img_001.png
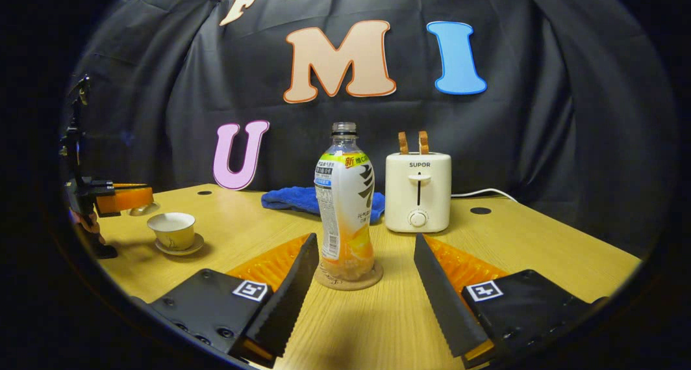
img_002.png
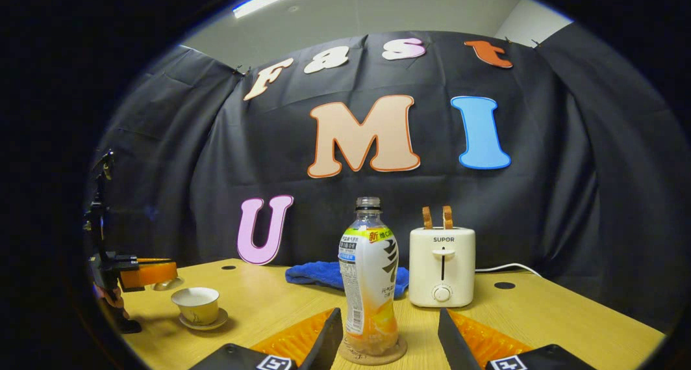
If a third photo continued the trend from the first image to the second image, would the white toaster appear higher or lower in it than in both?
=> lower
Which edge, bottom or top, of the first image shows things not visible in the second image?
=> bottom
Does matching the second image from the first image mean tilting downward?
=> no
